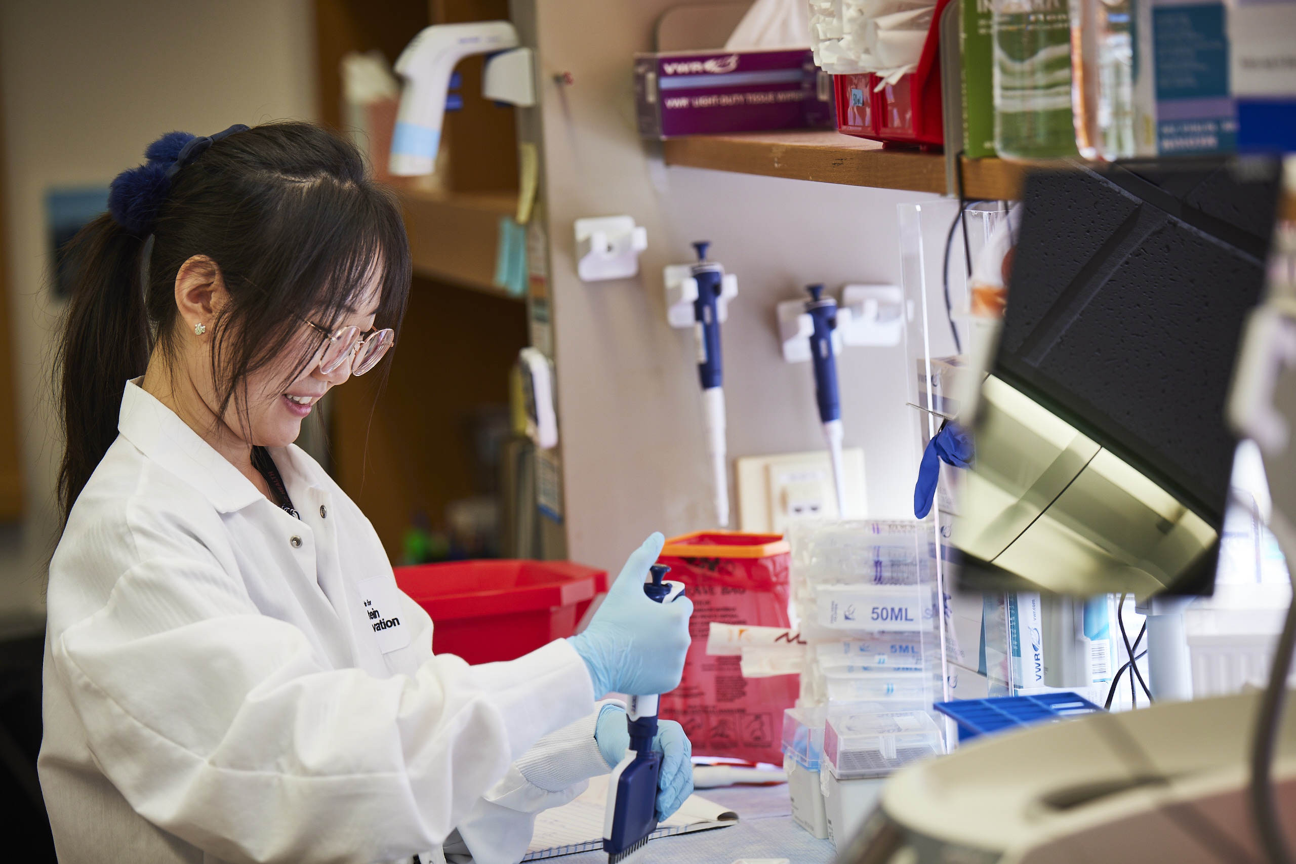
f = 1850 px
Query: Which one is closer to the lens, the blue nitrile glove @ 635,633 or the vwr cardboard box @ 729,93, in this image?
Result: blue nitrile glove
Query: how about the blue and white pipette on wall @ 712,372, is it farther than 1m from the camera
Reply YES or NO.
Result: YES
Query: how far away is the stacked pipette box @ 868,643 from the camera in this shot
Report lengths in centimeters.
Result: 157.0
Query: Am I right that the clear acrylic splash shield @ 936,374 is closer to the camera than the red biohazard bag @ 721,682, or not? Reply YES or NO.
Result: YES
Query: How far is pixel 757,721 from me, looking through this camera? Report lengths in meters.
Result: 1.669
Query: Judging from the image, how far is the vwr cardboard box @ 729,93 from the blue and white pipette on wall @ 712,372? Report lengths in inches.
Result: 10.8
